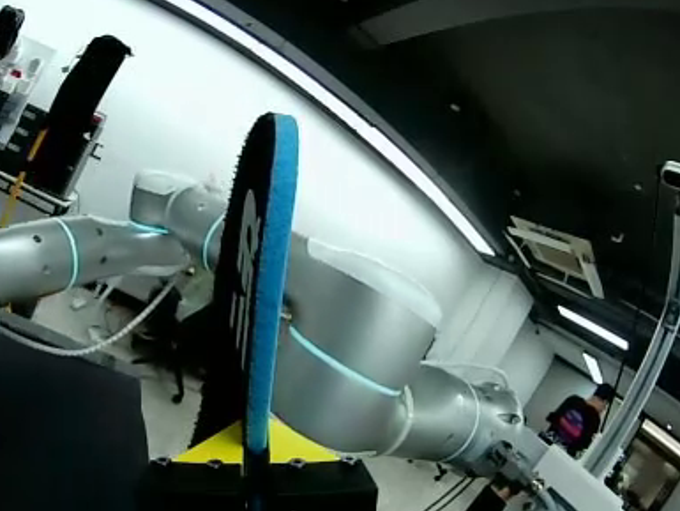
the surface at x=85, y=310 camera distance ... 240.6 cm
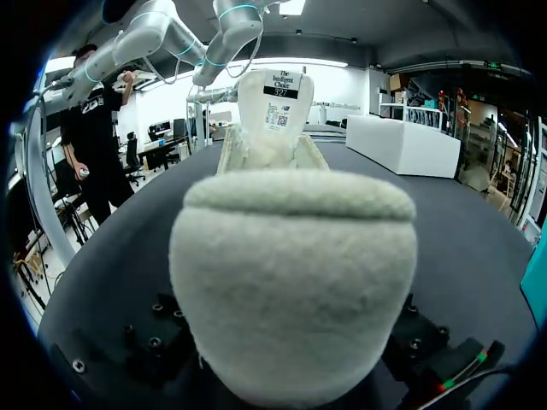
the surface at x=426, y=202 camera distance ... 27.0 cm
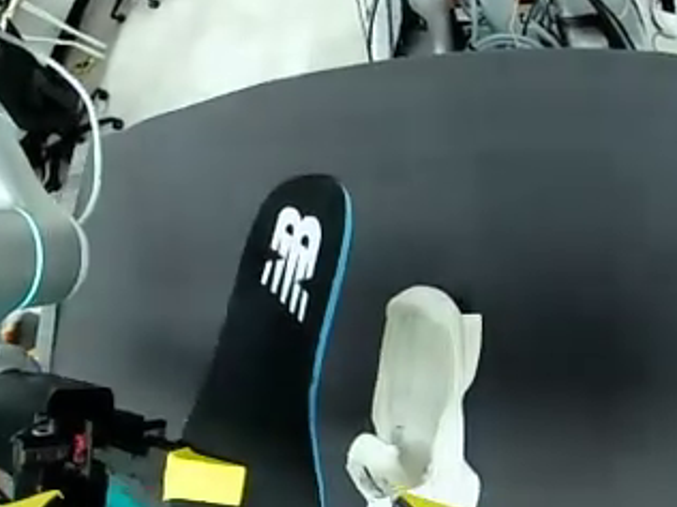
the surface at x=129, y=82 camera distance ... 233.7 cm
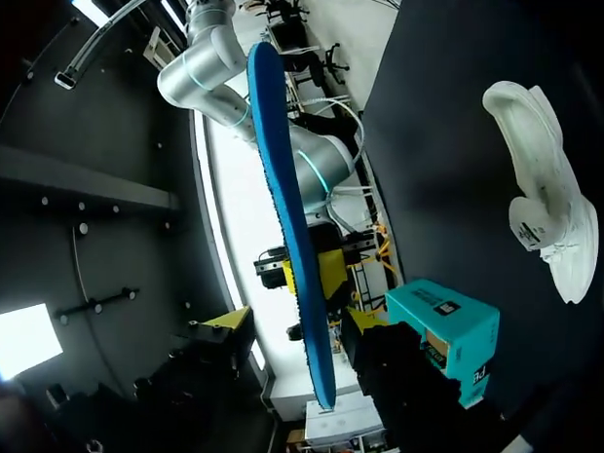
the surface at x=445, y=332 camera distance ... 29.0 cm
